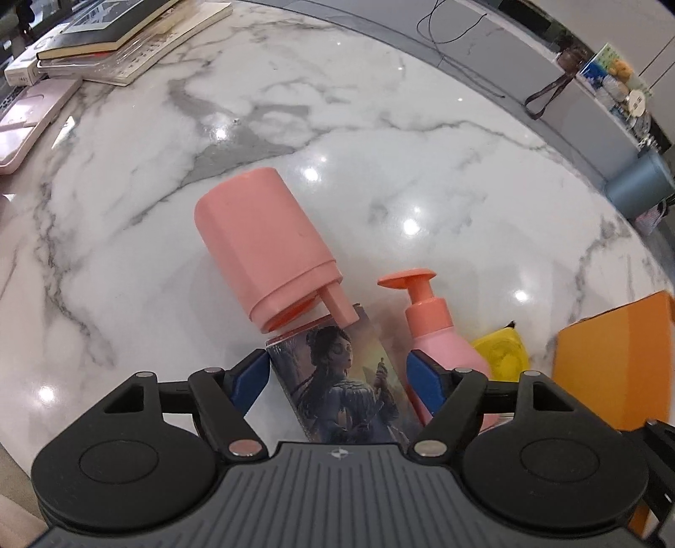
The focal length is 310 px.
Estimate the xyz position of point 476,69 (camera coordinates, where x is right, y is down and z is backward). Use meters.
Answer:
(0.654, -1.005, -1.139)

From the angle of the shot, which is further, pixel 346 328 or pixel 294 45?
pixel 294 45

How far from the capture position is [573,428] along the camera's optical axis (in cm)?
5.2

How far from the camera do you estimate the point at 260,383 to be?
0.397 ft

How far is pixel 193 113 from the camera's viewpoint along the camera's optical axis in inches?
8.66

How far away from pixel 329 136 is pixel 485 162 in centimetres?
16.2

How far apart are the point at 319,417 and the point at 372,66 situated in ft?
1.149

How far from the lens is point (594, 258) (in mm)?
283

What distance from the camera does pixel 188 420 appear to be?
0.147 meters

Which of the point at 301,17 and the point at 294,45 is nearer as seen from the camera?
the point at 294,45

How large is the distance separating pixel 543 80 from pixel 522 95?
0.147 m

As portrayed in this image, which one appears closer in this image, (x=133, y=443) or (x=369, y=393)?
(x=133, y=443)

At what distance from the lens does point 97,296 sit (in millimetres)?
157

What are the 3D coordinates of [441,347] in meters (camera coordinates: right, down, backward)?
(0.055, 0.035, -0.160)

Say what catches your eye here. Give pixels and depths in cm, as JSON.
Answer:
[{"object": "pump bottle", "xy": [443, 345], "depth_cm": 16.1}]

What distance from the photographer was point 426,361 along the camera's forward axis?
0.123 metres

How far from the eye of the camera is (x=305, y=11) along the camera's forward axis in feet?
3.507

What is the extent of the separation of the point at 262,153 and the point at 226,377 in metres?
0.176
